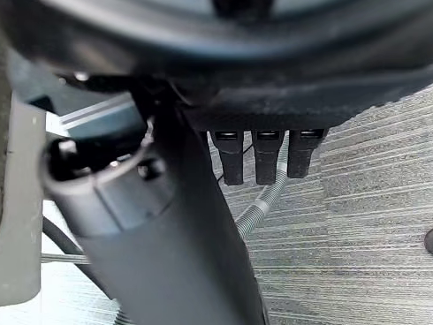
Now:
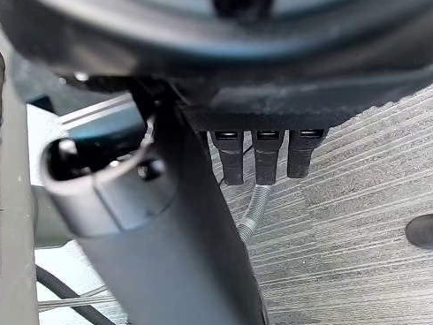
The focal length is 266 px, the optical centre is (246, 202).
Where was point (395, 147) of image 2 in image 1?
[431, 149]
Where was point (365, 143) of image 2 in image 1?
[399, 139]
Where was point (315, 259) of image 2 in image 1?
[323, 252]
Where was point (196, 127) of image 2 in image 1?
on the gripper
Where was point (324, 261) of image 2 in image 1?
[332, 256]
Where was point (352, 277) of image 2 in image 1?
[358, 276]
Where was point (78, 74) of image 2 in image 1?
on the gripper
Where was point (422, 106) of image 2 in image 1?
out of view
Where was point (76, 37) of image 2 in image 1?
on the gripper
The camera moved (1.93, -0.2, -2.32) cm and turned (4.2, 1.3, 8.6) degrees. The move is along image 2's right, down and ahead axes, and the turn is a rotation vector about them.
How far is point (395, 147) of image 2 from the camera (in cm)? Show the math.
In image 1: (431, 149)
Lens distortion: small
Without the rotation = (431, 149) rotated by (-4.2, -1.3, -8.6) degrees = (411, 144)
Parallax in x = 411 - 395 = 16 px
Pixels from centre = 411 - 246 = 165 px
Depth = (focal length * move right - pixels from centre * move ahead) / parallax = (266 * 1.93 - 165 * (-2.32)) / 16 = (513.38 - (-382.8)) / 16 = 896.18 / 16 = 56.0 cm
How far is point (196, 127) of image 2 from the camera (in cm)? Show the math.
In image 1: it moves with the camera, so can't triangulate
Depth by eye: about 9.6 cm
